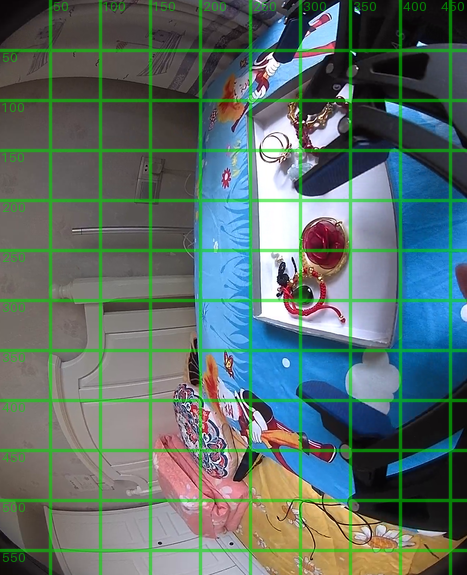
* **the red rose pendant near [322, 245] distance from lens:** 194 mm
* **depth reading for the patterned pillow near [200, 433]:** 571 mm
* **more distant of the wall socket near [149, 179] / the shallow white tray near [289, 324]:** the wall socket
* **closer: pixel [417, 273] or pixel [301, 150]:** pixel [417, 273]
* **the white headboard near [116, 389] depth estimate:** 777 mm
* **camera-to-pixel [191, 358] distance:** 795 mm
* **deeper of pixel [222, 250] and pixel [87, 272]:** pixel [87, 272]
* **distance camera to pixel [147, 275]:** 791 mm
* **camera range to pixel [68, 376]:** 655 mm
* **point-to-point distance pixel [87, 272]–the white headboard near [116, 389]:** 490 mm
